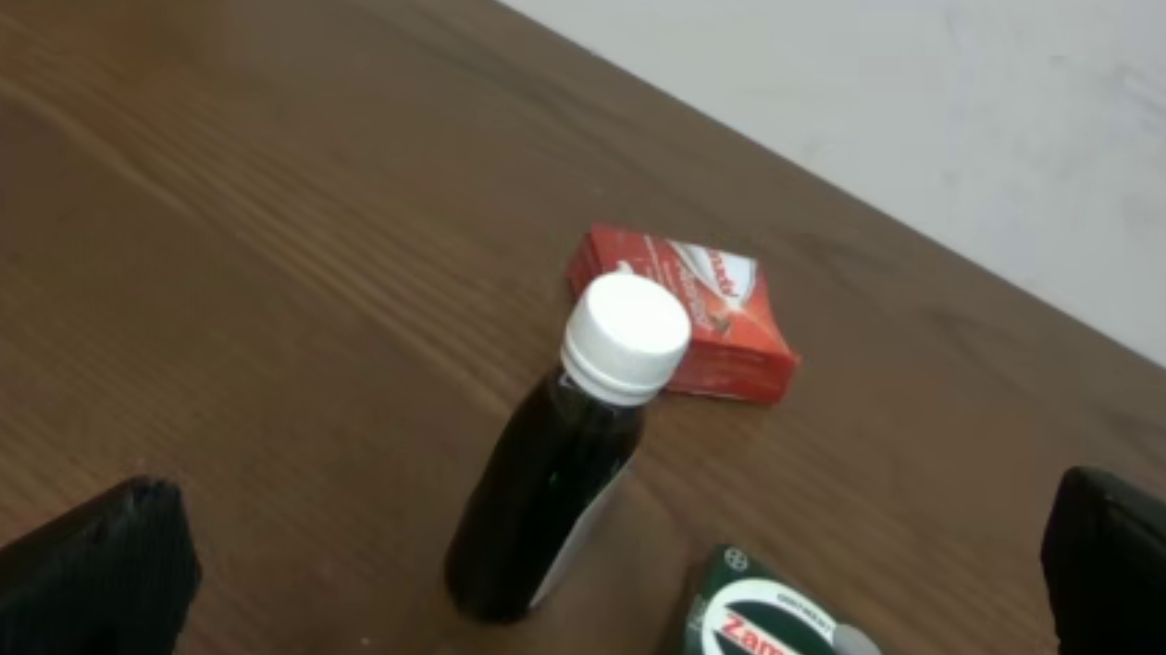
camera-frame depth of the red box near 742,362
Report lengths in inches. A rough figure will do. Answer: 15 in
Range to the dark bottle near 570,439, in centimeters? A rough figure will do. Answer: 23 cm
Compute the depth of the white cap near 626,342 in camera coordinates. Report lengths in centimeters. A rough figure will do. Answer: 22 cm
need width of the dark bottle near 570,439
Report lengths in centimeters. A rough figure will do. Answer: 3 cm
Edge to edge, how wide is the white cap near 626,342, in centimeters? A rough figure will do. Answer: 3 cm
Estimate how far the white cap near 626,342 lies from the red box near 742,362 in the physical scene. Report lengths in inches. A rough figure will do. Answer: 7 in
